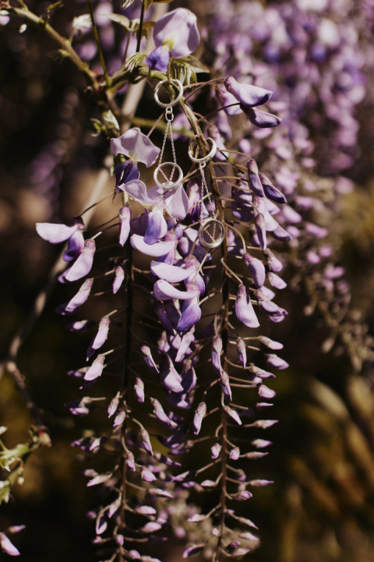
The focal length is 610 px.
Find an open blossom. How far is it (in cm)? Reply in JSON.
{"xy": [174, 38], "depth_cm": 20.1}
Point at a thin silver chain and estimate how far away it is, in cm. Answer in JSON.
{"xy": [209, 198], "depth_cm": 22.5}
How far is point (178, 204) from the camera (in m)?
0.22
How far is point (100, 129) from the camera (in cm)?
25.8
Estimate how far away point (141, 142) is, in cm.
21.2
